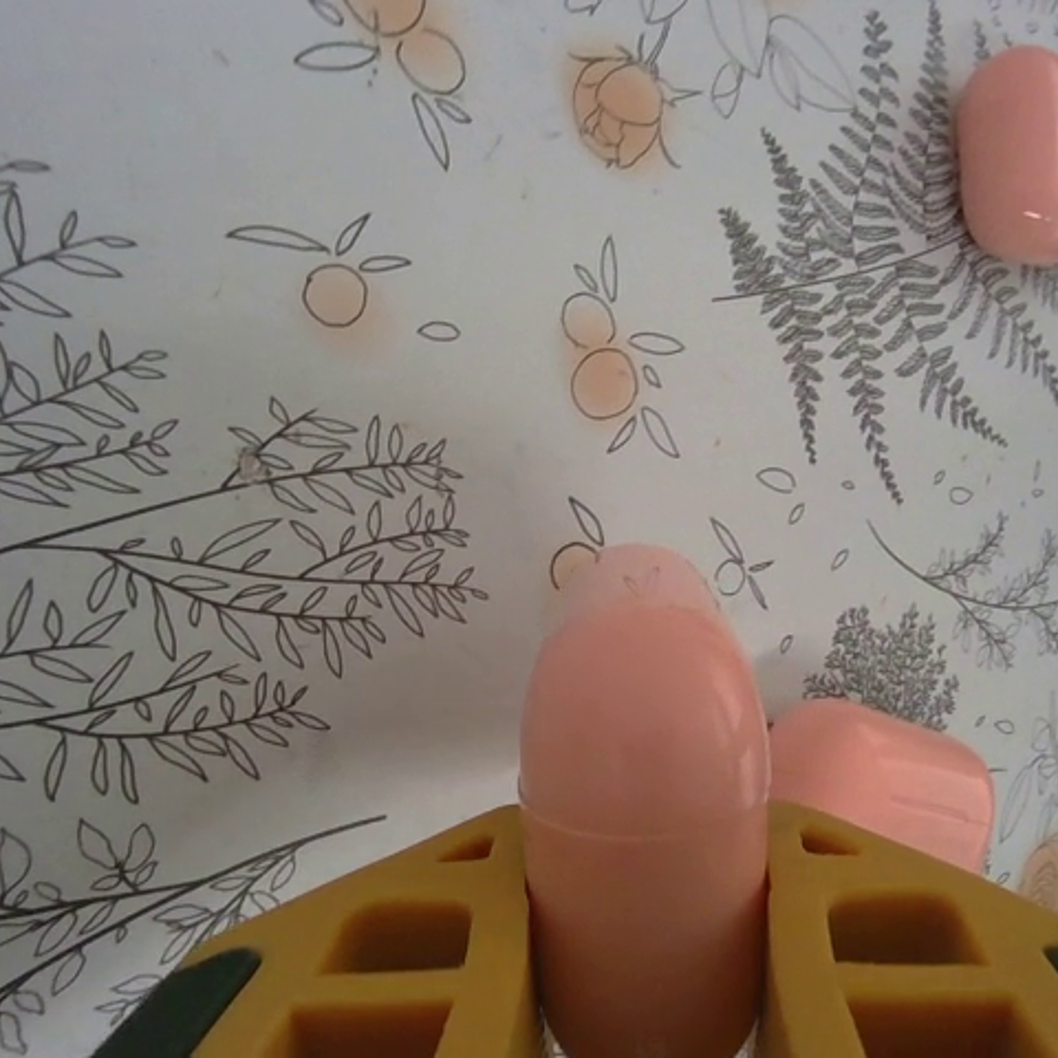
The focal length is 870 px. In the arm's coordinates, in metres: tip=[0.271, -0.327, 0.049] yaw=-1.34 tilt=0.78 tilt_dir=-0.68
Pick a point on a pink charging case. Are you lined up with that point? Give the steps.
Pink charging case: pixel (1050, 133)
Spot straight below the gripper: (479, 774)
Gap right in the picture ≈ 0.121 m
Gap up in the picture ≈ 0.116 m
Picture right, in the arm's axes = (cos(yaw), sin(yaw)) = (cos(-1.34), sin(-1.34)) = (0.229, -0.973)
Picture up, in the arm's axes = (-sin(yaw), cos(yaw)) = (0.973, 0.229)
Move = gap right * picture right + gap up * picture up = 0.121 * (0.229, -0.973) + 0.116 * (0.973, 0.229) = (0.141, -0.091) m
Goal = tip + move = (0.271, -0.327) + (0.141, -0.091) = (0.412, -0.418) m
Length of the move = sqrt(0.141^2 + (-0.091)^2) = 0.168 m
Lined up (within 0.02 m)? 0.168 >= 0.02, so no
